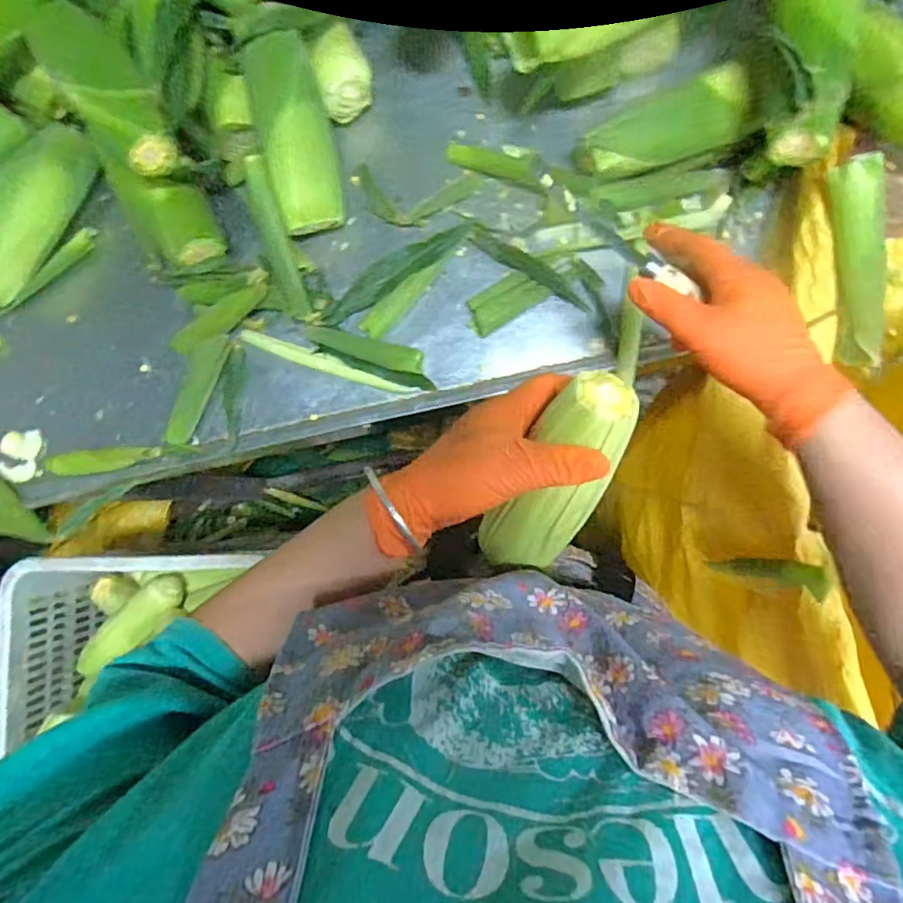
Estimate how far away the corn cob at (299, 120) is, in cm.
57.1
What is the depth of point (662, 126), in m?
0.525
